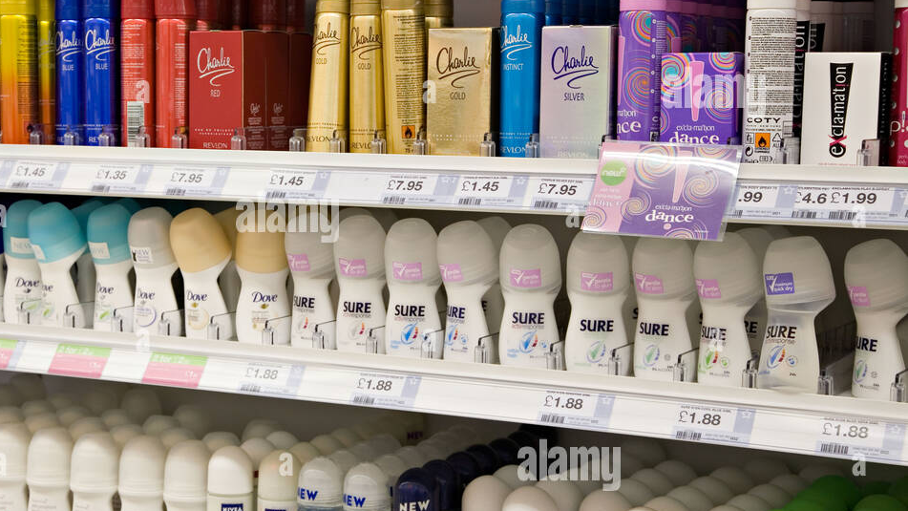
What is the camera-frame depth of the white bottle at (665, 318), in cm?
174.8
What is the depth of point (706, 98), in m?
1.635
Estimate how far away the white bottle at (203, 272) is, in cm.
203.9
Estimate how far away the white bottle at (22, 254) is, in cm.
218.2
